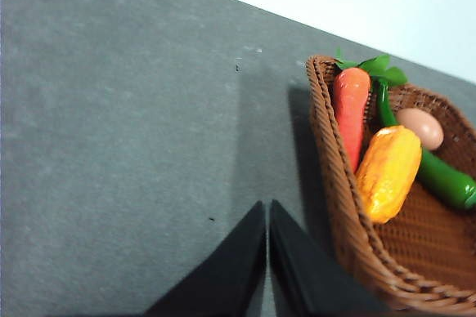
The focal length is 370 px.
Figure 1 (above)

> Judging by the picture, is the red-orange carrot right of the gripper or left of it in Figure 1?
right
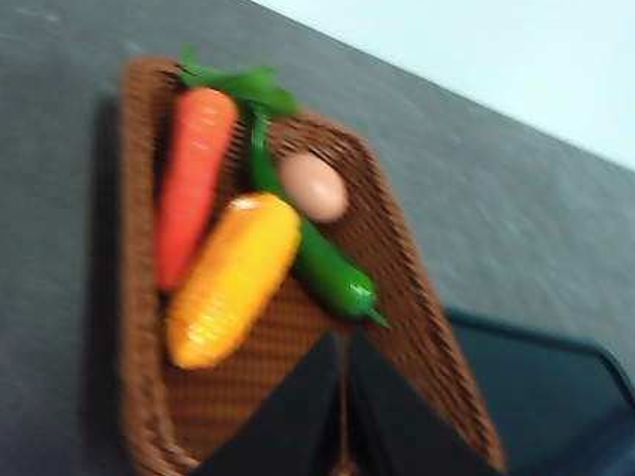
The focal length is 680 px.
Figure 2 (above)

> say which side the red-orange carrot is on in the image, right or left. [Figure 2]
left
